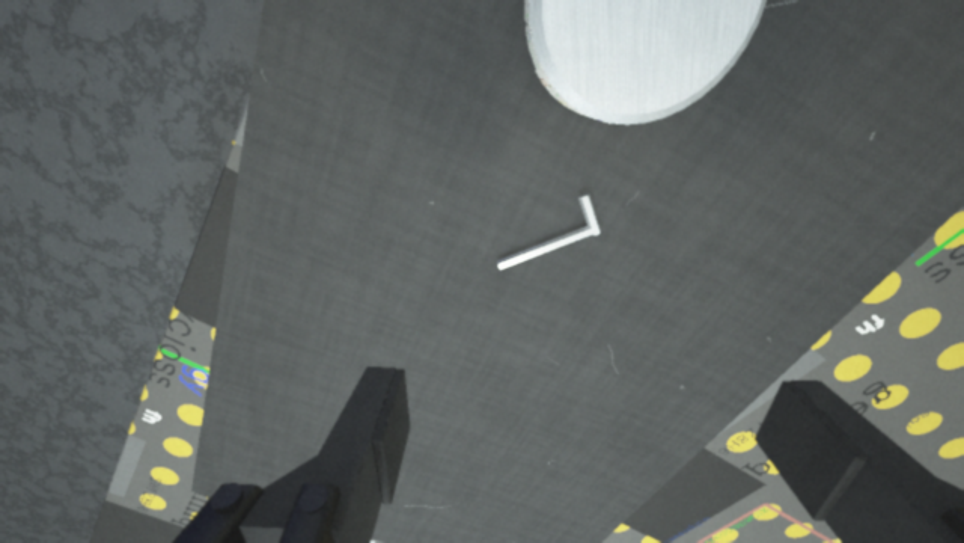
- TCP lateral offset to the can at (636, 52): 0.026 m to the right
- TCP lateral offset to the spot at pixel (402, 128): 0.071 m to the left
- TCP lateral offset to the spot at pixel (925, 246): 0.215 m to the right
